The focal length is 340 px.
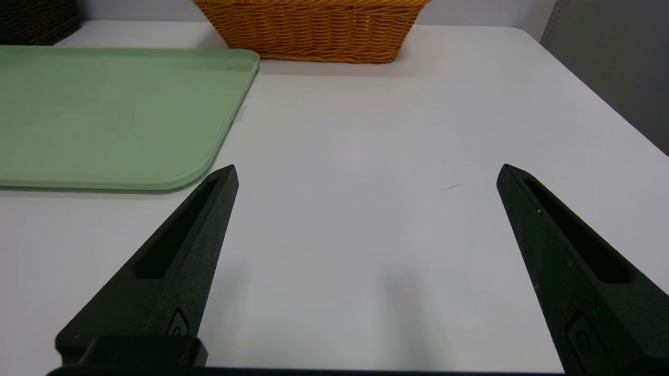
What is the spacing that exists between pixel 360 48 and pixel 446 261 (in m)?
0.31

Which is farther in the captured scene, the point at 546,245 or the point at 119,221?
the point at 119,221

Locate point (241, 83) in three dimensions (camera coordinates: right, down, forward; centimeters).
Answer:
(-11.1, -12.5, 39.5)

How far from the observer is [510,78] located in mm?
418

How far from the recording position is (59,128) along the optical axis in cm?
32.0

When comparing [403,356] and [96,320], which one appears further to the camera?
[403,356]

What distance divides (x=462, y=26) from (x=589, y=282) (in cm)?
60.3

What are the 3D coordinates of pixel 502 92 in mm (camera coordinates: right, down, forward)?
(190, -113, 389)

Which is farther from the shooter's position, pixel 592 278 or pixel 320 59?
pixel 320 59

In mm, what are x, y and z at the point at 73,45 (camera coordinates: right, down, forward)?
(-383, -211, 488)

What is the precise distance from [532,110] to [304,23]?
0.901 ft

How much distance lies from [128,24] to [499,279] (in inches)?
26.05

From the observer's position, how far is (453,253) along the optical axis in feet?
0.72

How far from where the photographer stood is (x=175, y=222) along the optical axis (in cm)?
8.8

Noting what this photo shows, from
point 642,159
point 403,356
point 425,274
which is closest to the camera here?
point 403,356

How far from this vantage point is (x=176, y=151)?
0.971 feet

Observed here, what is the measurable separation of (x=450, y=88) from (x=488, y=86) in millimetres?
47

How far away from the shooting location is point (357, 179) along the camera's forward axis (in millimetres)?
273

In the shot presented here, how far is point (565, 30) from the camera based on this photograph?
1.888ft

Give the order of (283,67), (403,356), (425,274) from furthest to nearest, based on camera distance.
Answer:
1. (283,67)
2. (425,274)
3. (403,356)

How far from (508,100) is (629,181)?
0.478 ft

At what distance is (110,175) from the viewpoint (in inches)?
10.73

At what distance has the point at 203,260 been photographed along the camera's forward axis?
8.9cm
